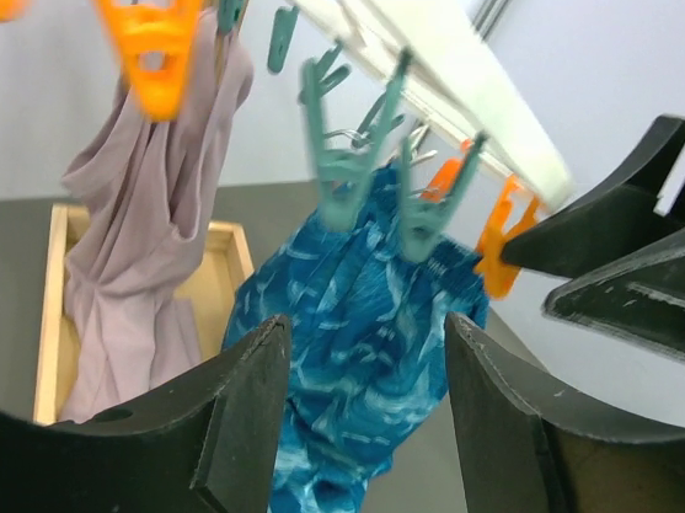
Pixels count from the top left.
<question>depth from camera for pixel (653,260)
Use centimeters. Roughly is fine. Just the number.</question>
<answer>19</answer>
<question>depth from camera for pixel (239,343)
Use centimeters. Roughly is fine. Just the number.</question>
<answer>12</answer>
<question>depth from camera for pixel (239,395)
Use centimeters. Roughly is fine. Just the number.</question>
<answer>9</answer>
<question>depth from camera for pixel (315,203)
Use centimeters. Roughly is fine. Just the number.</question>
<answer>93</answer>
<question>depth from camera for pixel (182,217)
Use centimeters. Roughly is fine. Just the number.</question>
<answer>49</answer>
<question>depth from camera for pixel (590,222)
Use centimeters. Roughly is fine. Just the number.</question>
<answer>25</answer>
